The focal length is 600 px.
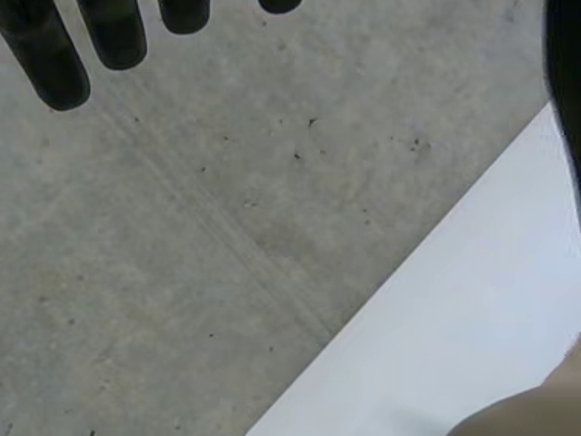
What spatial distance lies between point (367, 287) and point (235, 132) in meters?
0.200

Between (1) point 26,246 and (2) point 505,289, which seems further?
(1) point 26,246

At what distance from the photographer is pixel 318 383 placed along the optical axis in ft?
1.695

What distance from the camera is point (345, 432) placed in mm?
404

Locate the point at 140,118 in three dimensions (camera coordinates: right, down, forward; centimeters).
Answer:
(-13.6, -8.9, 54.9)

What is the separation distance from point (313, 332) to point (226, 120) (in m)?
0.219

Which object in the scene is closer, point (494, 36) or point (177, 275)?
point (177, 275)

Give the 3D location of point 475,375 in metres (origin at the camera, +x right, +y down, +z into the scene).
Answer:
(0.107, 0.091, 0.343)

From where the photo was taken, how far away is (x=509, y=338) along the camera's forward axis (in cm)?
34.8

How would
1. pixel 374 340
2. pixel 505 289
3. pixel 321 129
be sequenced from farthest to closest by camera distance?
pixel 321 129 > pixel 374 340 > pixel 505 289

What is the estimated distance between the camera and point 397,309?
519mm

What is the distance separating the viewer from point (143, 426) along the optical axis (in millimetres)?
520

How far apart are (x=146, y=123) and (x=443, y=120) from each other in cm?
31.3

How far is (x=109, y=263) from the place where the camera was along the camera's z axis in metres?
0.526

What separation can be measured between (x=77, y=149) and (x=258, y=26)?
0.692 ft

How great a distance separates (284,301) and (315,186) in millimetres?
117

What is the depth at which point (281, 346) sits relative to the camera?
567 millimetres

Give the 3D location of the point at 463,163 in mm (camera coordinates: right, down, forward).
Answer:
(188, -59, 653)

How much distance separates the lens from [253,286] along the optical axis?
0.565 m

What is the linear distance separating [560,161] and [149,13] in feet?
1.286

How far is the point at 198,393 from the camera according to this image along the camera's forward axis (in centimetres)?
53.8

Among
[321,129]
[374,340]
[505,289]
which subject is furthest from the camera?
[321,129]

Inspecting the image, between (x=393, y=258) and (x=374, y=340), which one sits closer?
(x=374, y=340)
